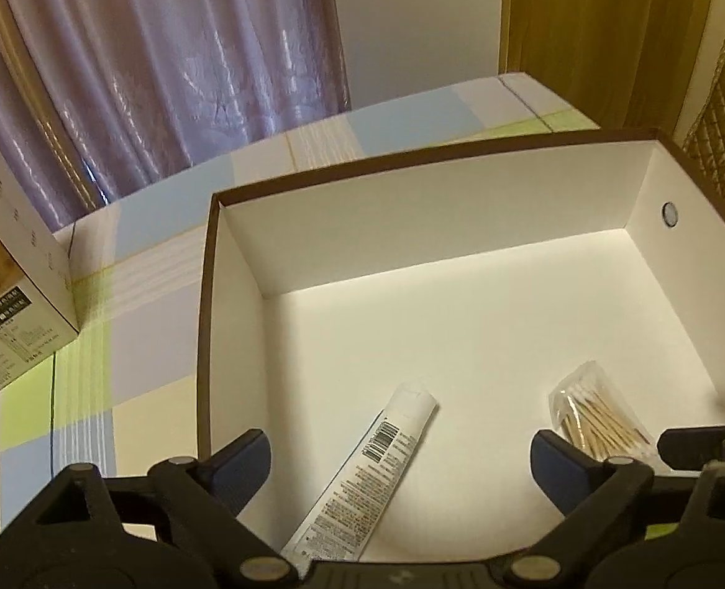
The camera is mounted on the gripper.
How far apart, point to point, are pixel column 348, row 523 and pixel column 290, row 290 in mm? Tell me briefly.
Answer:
199 mm
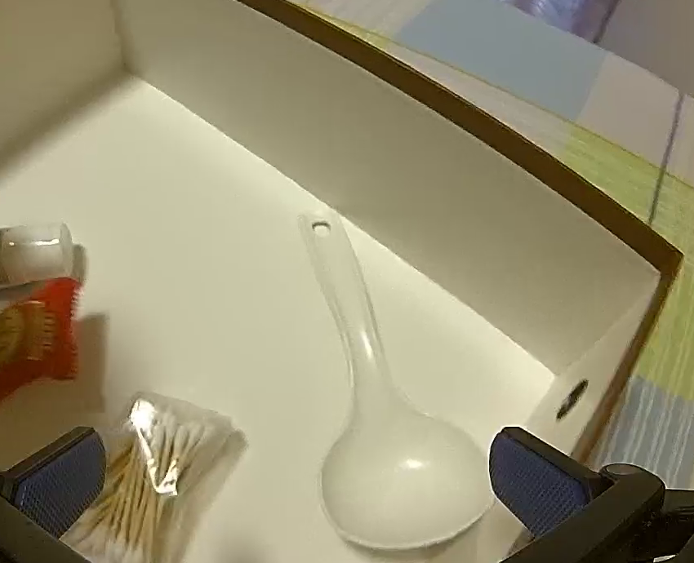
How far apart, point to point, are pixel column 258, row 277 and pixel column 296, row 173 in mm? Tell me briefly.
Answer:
65 mm
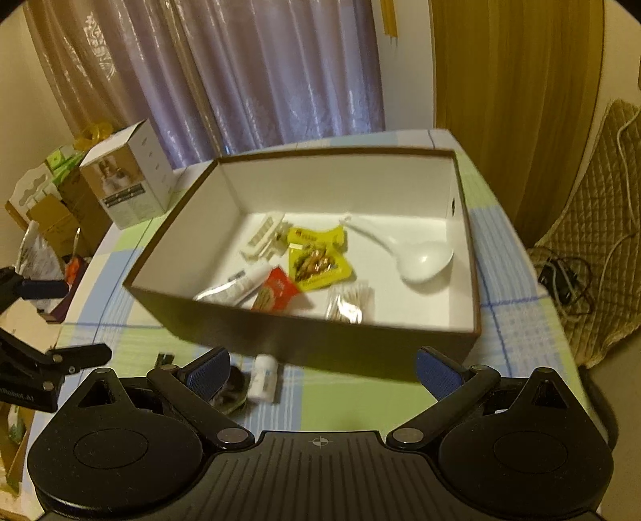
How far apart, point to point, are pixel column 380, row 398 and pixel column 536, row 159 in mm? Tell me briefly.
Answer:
769 mm
